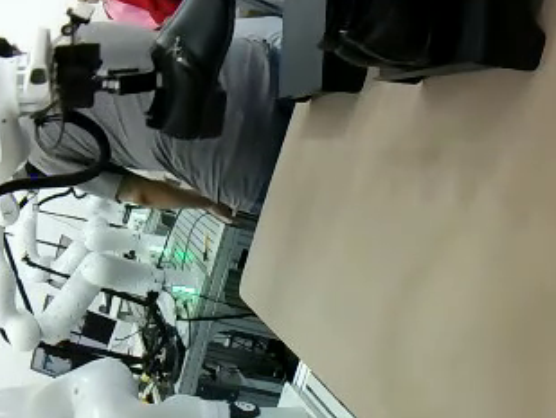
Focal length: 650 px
| farther item, the point at [261, 372] vs the point at [78, 67] | The point at [261, 372] |
| nearer to lens (the point at [522, 400] / the point at [269, 305]) | The point at [522, 400] |
| depth of the point at [447, 303] | 23.2 inches |
| the point at [198, 249] depth (from camera) | 77.3 inches |
| the point at [47, 51] camera depth | 32.0 inches |
